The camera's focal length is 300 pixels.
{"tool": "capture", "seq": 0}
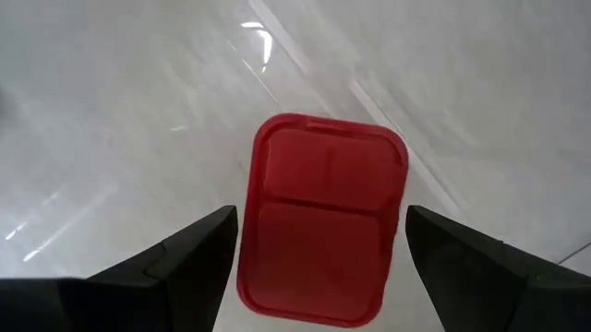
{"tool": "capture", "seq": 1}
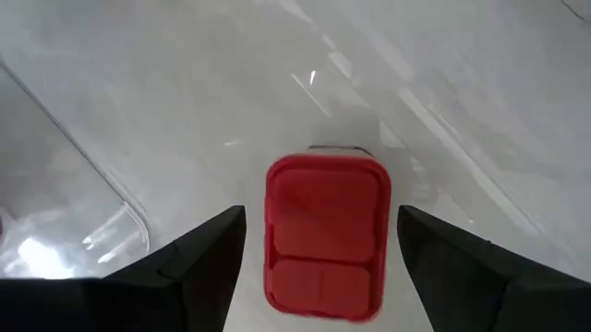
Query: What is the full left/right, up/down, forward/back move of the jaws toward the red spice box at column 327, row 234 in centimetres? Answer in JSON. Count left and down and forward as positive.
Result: {"left_cm": -0.1, "down_cm": 0.4, "forward_cm": -0.2}
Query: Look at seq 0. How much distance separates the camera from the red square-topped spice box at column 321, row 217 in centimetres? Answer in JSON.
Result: {"result_cm": 9.3}
